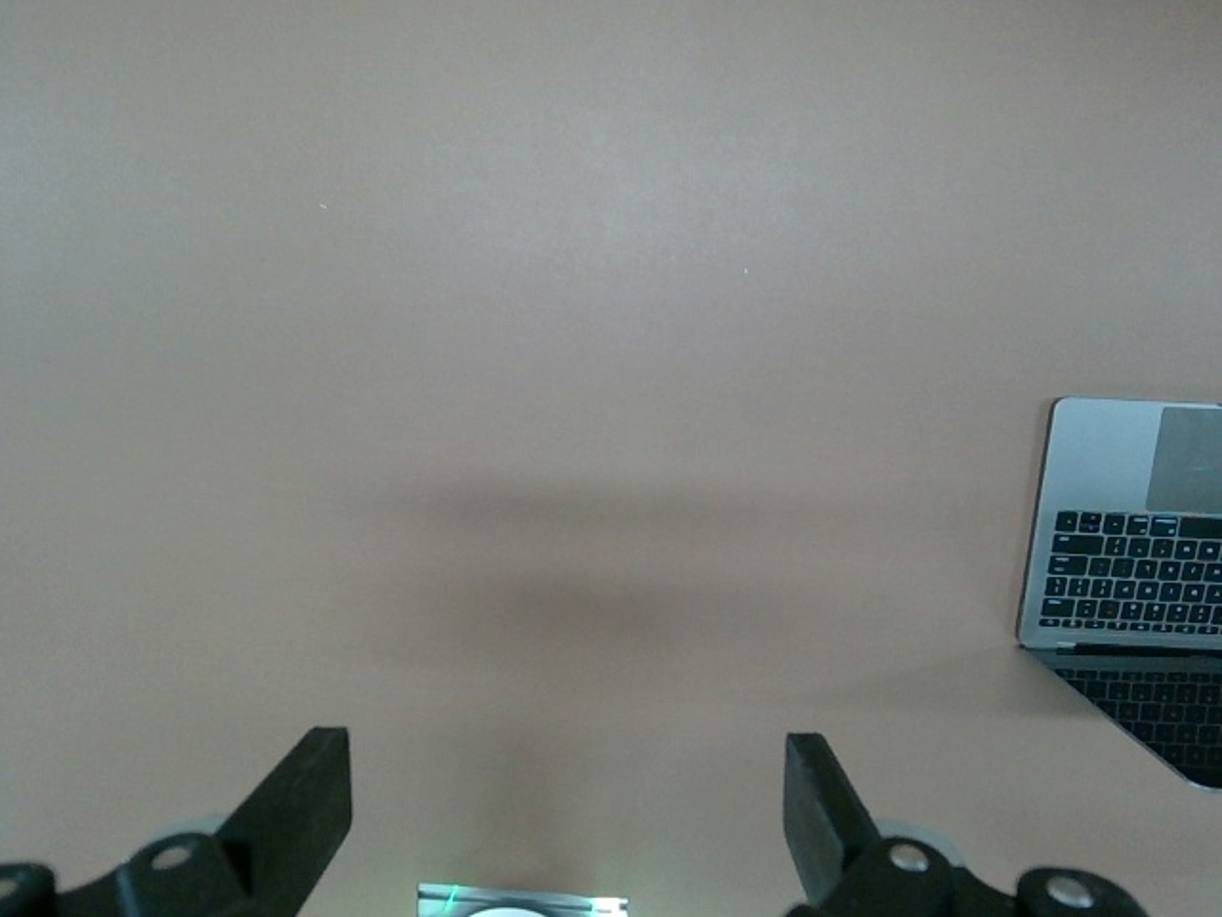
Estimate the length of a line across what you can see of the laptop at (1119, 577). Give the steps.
True size ~ 24.7 cm
Edge pixels: (1119, 400), (1119, 725)
Size in the image = 725 - 400 = 325 px
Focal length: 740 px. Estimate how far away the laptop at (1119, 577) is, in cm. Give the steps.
Depth = focal length * true size / size in the image = 740 * 24.7 / 325 = 56.2 cm
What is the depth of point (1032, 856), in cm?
66.1
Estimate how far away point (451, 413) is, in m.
0.598
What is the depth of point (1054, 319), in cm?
57.2
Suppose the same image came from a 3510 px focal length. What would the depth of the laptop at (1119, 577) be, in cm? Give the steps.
Depth = focal length * true size / size in the image = 3510 * 24.7 / 325 = 266.8 cm
